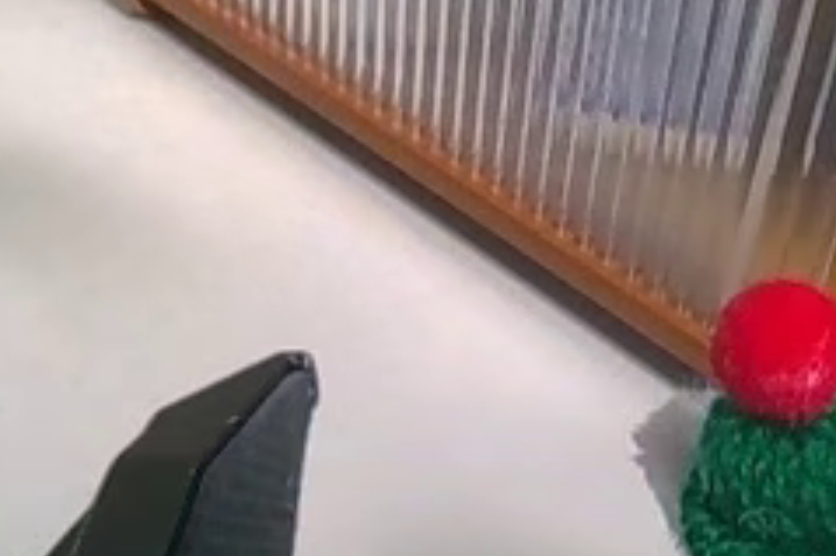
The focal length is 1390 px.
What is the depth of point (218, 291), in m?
0.326
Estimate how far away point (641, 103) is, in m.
0.288
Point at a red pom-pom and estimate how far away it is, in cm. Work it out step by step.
Pixel: (781, 354)
Edges: (781, 281), (781, 421)
Apparent size = 421 - 281 = 140 px
Real size ≈ 1.4 cm
Depth = focal length * real size / apparent size = 1390 * 1.4 / 140 = 13.9 cm
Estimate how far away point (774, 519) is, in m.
0.145
